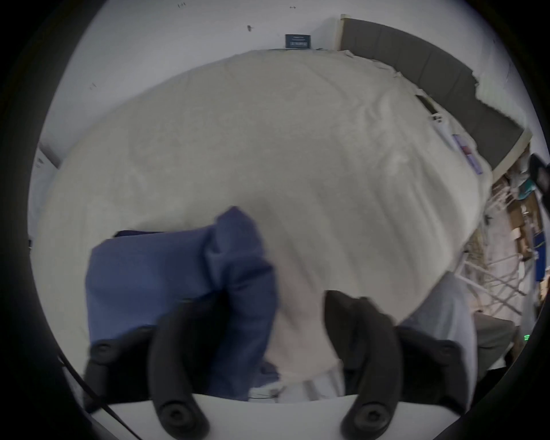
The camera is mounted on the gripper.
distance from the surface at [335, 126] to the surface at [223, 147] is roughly 17.4 centimeters
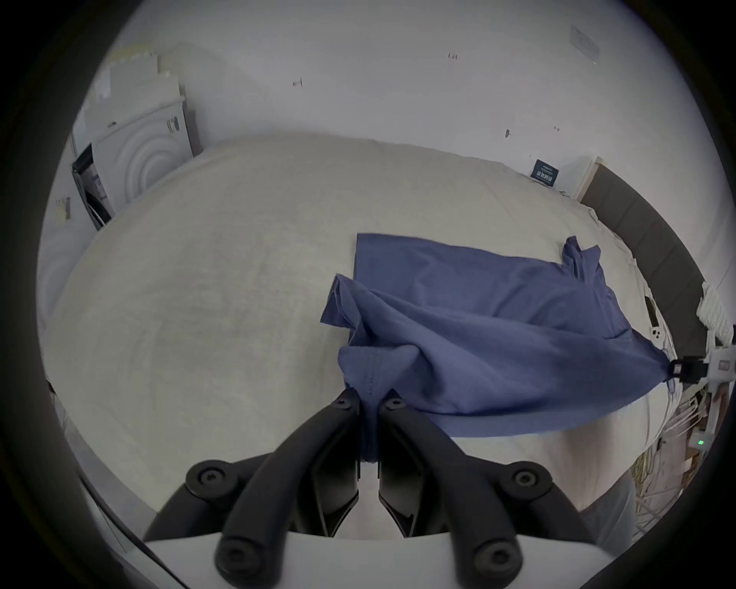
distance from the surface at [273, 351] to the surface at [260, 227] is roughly 21.9 centimeters
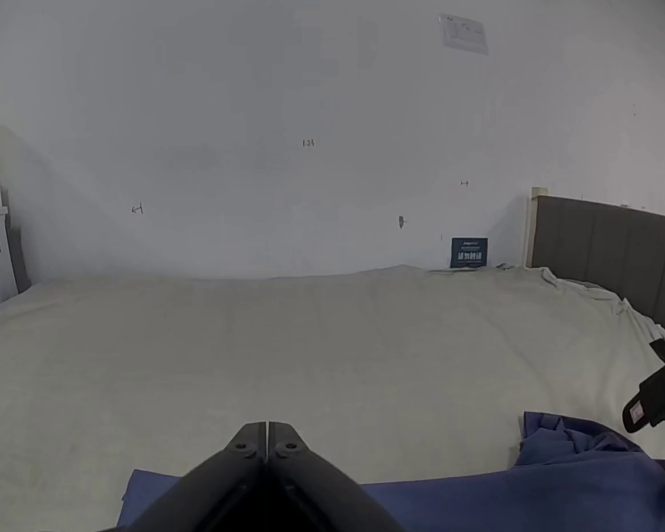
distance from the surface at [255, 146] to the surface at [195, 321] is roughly 66.9 centimeters
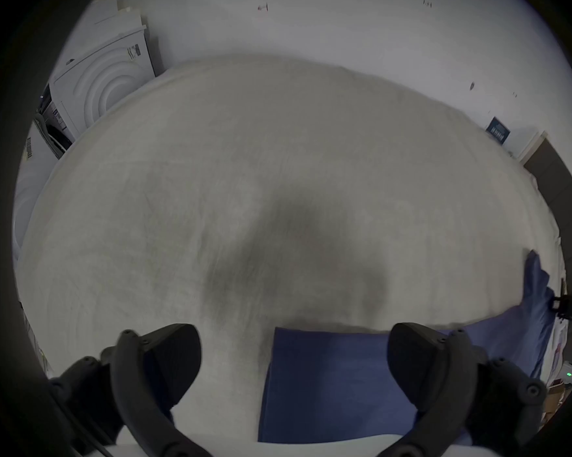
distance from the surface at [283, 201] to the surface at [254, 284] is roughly 8.7 centimeters
